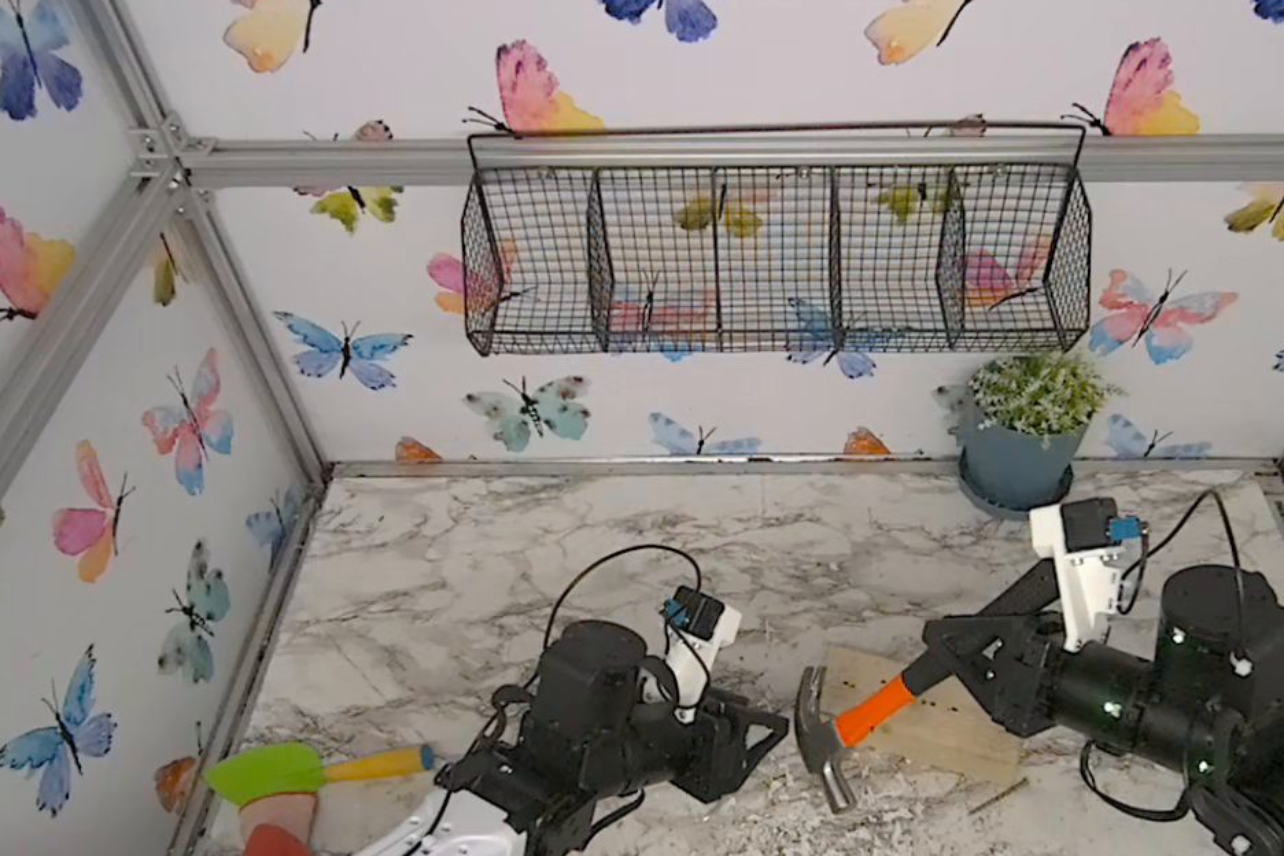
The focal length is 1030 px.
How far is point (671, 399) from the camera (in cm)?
121.5
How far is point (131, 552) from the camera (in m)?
0.935
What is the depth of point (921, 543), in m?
1.166
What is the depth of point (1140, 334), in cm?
114.8
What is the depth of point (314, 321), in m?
1.116
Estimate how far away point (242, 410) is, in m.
1.124
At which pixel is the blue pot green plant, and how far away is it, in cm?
(1019, 419), 109.8 cm
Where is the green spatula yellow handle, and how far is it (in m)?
(254, 774), 0.991 m
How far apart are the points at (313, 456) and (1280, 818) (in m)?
1.092
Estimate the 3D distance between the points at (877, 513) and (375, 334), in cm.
59.4
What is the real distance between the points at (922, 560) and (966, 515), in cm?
8.5
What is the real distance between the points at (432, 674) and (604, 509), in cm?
27.5
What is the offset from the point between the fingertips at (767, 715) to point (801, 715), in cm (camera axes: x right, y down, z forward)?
2.5, -0.8, -5.3
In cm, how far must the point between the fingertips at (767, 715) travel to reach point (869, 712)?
11.9
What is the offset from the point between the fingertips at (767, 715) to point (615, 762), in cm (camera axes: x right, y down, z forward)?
-10.5, 1.2, -13.3
